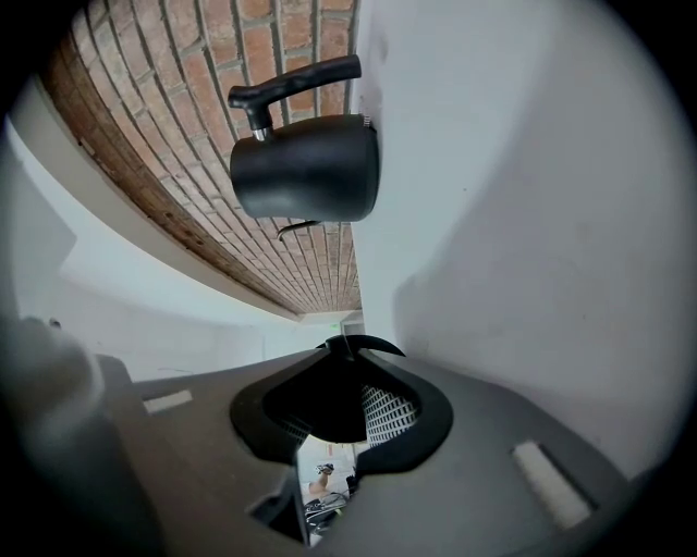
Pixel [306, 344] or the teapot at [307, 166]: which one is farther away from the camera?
Pixel [306, 344].
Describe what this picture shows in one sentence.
A sideways wide-angle view from a gripper shows a black kettle beside a plain white surface, with a brick surface behind it.
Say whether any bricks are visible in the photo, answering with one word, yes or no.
Yes
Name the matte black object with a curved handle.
A black kettle
